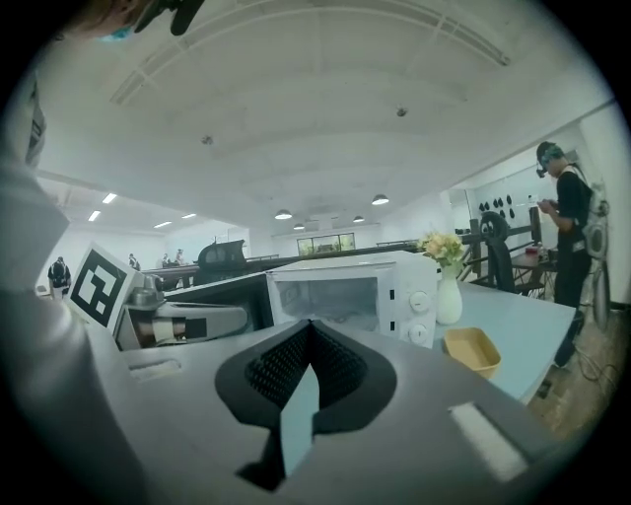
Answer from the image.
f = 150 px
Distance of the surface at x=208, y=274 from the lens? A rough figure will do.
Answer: Around 76 centimeters.
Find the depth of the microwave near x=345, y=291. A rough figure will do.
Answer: 60 centimeters from the camera.
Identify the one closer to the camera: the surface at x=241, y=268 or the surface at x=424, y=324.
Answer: The surface at x=424, y=324 is closer.
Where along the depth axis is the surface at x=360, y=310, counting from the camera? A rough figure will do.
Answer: 52 centimeters from the camera.
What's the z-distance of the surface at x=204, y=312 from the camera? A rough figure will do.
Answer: 12 centimeters.
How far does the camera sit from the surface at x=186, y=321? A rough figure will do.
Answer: The camera is 10 centimeters from the surface at x=186, y=321.
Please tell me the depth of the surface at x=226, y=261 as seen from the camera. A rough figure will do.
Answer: I'd say 74 centimeters.
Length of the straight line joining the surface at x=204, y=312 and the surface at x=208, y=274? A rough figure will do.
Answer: My estimate is 82 centimeters.
